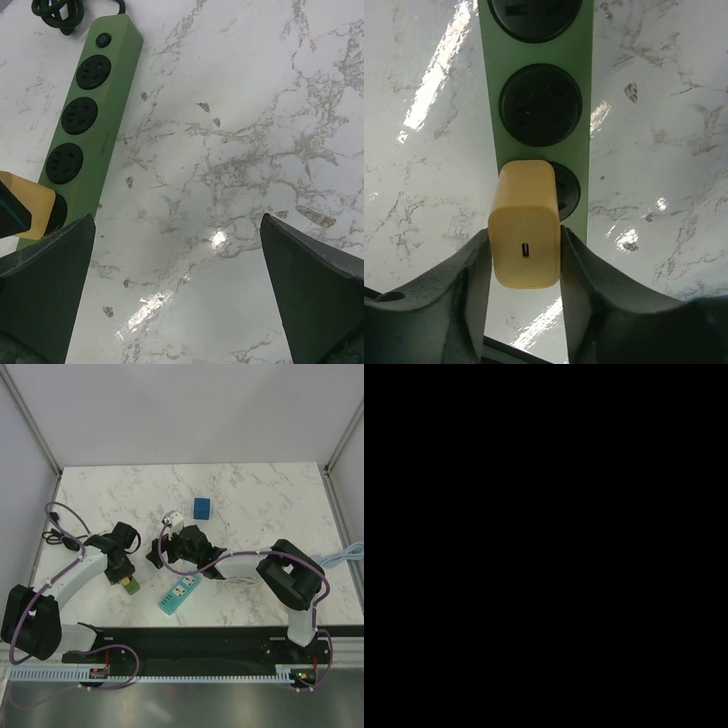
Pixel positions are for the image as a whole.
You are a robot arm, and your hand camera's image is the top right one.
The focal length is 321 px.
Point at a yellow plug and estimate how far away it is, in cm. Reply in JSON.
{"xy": [522, 225], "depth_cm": 12.4}
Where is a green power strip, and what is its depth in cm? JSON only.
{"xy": [538, 52], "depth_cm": 13.0}
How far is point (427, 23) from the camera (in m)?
0.152
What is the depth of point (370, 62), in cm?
16.1
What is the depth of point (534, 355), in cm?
28.1
